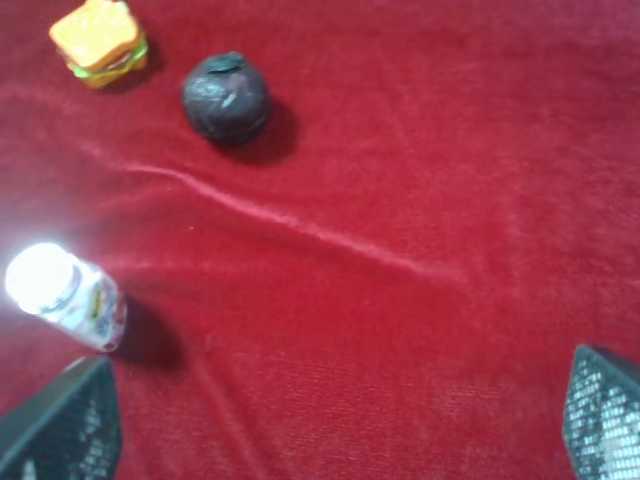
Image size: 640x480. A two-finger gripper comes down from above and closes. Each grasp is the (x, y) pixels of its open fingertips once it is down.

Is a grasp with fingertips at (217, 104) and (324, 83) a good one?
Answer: No

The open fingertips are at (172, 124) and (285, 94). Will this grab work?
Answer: Yes

